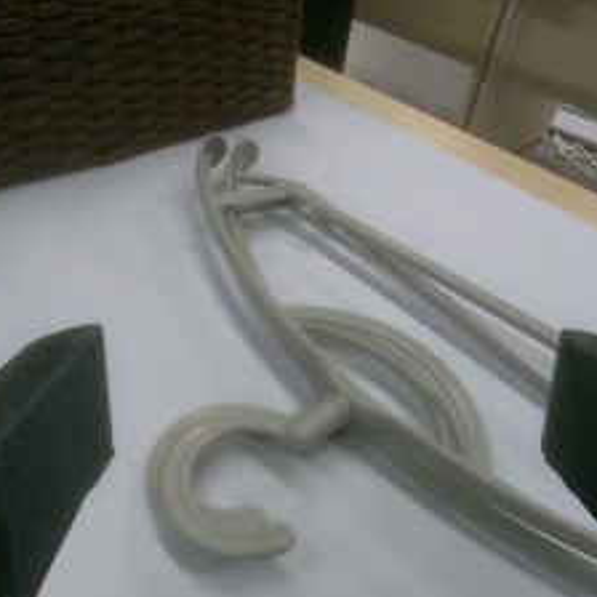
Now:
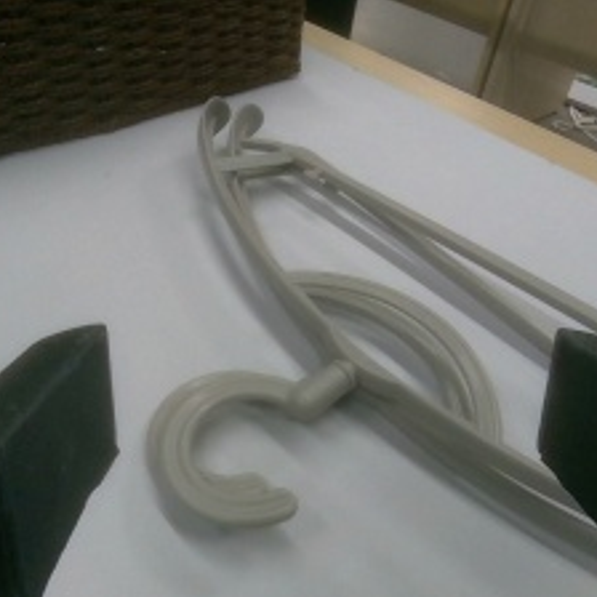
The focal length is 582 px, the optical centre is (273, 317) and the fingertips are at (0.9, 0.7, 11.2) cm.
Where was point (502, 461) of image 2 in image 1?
[492, 494]
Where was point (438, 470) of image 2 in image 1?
[431, 502]
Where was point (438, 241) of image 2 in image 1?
[428, 276]
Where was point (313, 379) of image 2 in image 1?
[308, 413]
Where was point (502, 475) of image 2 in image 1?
[492, 508]
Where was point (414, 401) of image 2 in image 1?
[407, 434]
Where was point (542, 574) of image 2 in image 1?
out of view
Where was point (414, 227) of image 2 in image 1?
[406, 262]
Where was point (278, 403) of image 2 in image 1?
[275, 436]
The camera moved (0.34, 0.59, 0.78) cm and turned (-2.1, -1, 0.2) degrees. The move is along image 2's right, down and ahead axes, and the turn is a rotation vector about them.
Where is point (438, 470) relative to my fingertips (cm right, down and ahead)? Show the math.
Match in image 1: (431, 502)
Lens distortion: small
Corrected for the turn = (431, 502) rotated by (2.1, 1, -0.2) degrees = (441, 479)
Parallax in y = 479 − 470 = 9 px, too small to triangulate
Depth ≈ 22.4 cm
Right of the camera = (x − centre x) × depth / focal length = (438 − 273) × 22.4 / 582 = 6.4 cm
Down from the camera = (y − centre y) × depth / focal length = (470 − 317) × 22.4 / 582 = 5.9 cm
Offset = (right, down, depth) − fingertips = (6.4, 5.9, 22.4) − (0.9, 0.7, 11.2) = (5.5, 5.2, 11.2) cm
Between the fingers? no
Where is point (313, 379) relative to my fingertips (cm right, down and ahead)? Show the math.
Match in image 1: (308, 413)
Lens distortion: small
Corrected for the turn = (308, 413) rotated by (2.1, 1, -0.2) degrees = (318, 391)
Parallax in y = 391 − 379 = 12 px
Pixels from centre = 391 − 317 = 74 px
Depth = (focal length × move down − pixels from centre × move ahead) / parallax = (582 × 0.59 − 74 × 0.78) / 12 = (343.38 − 57.72) / 12 = 285.66 / 12 = 23.8 cm
Right of the camera = (x − centre x) × depth / focal length = (313 − 273) × 23.8 / 582 = 1.6 cm
Down from the camera = (y − centre y) × depth / focal length = (379 − 317) × 23.8 / 582 = 2.5 cm
Offset = (right, down, depth) − fingertips = (1.6, 2.5, 23.8) − (0.9, 0.7, 11.2) = (0.7, 1.8, 12.6) cm
Between the fingers? no
